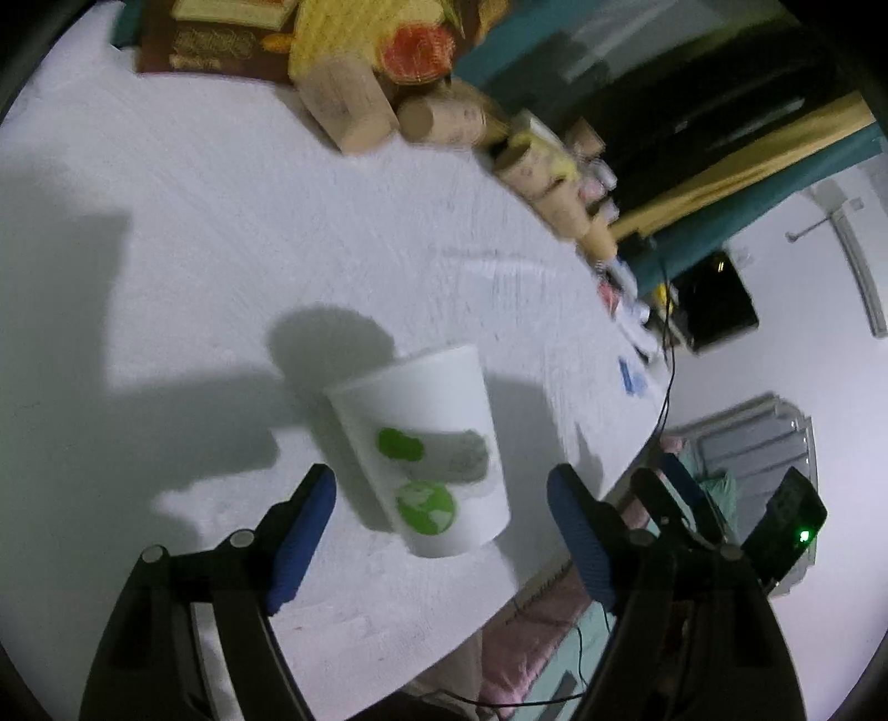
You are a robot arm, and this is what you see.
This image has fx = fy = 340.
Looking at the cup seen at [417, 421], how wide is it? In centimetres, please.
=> roughly 5.7 centimetres
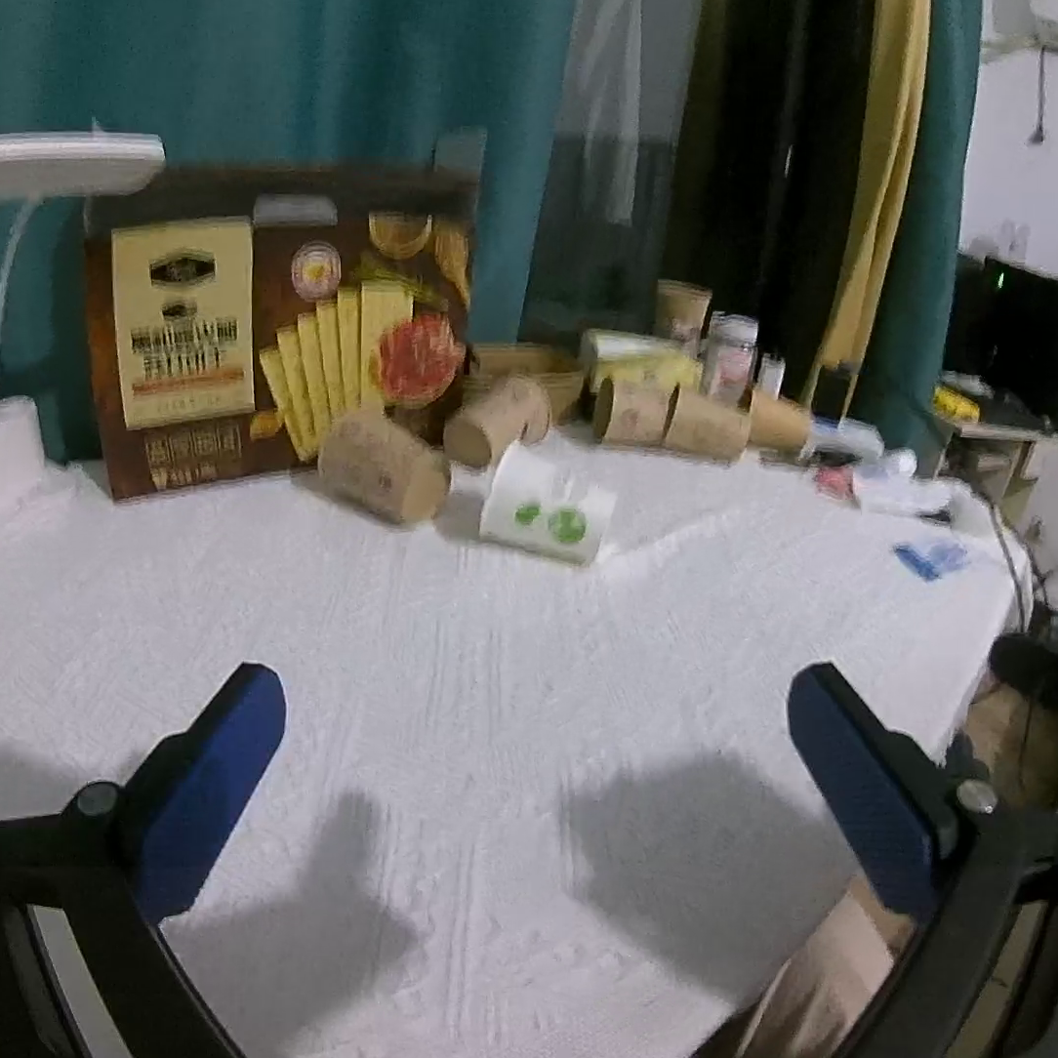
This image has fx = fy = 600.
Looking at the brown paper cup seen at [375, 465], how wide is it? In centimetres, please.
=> roughly 6.5 centimetres
